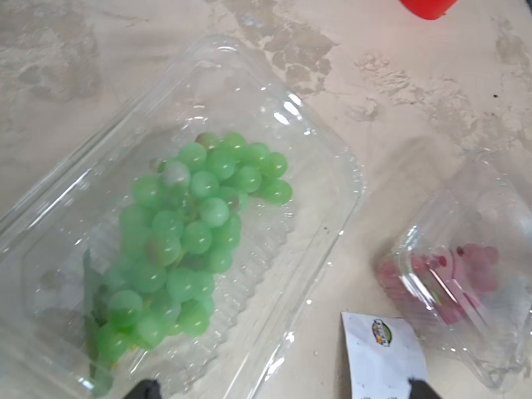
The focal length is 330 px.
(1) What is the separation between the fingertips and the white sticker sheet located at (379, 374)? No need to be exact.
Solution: 21 cm
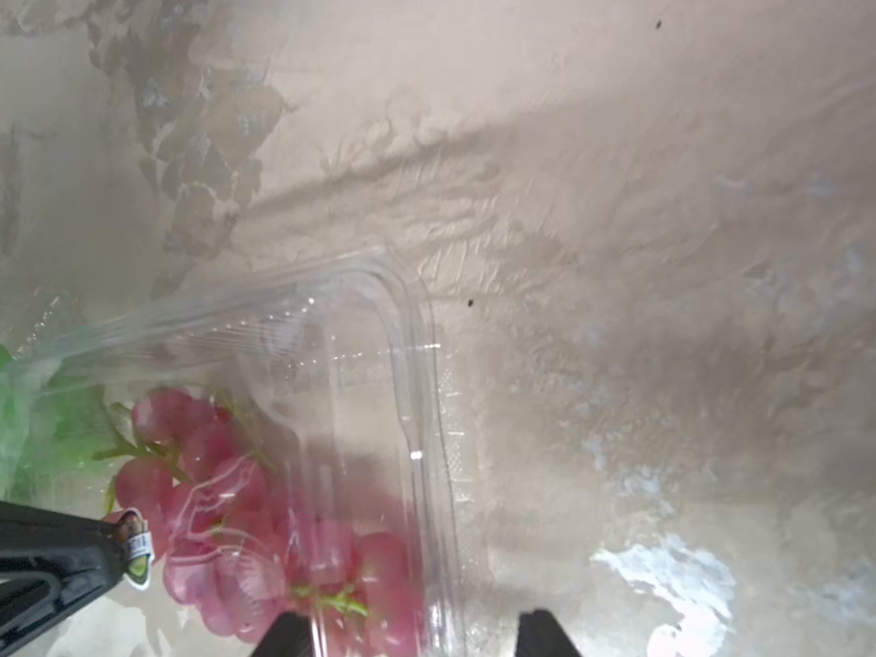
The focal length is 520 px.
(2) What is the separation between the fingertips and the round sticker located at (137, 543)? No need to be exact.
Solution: 11 cm
